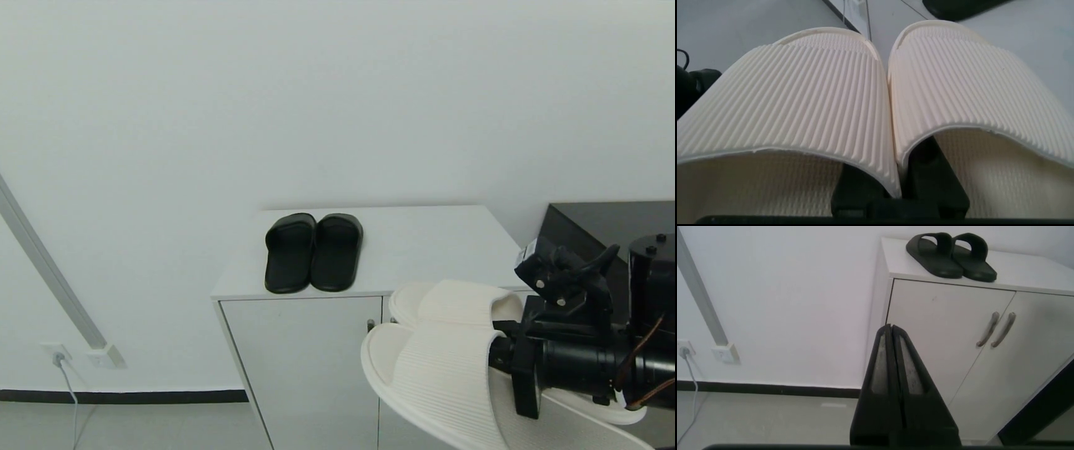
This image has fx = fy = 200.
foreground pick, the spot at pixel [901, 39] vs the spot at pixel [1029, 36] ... The spot at pixel [901, 39].
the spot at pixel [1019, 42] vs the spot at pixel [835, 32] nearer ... The spot at pixel [835, 32].
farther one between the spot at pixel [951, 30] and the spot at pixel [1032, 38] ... The spot at pixel [1032, 38].
